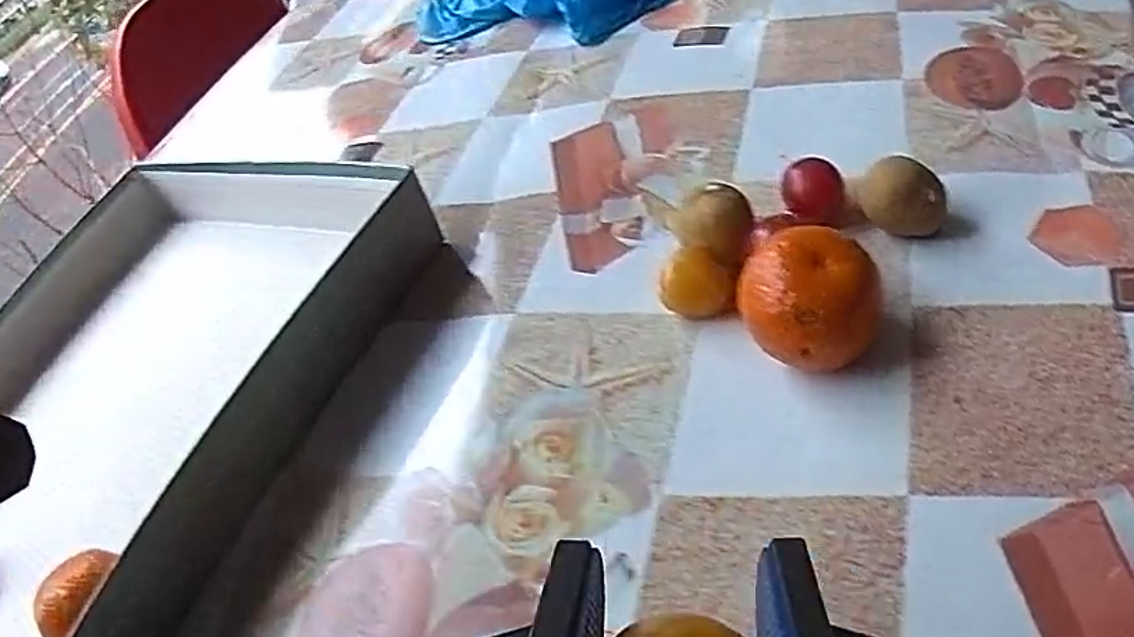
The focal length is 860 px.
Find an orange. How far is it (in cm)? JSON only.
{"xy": [807, 291], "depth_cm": 21.7}
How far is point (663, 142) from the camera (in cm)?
33.5
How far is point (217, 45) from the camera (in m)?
0.96
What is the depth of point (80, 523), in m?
0.25
